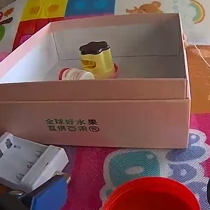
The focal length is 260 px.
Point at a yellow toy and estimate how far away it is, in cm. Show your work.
Location: (96, 59)
Endpoints: (81, 63), (111, 57)
Apparent size = sqrt((111 - 81)^2 + (63 - 57)^2) = 31 px
True size: about 3.9 cm
Distance = focal length * true size / apparent size = 260 * 3.9 / 31 = 32.7 cm
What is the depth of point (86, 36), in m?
0.370
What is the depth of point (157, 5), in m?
0.463
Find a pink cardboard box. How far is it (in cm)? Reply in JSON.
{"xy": [84, 121], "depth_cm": 21.7}
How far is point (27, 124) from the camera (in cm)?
22.8
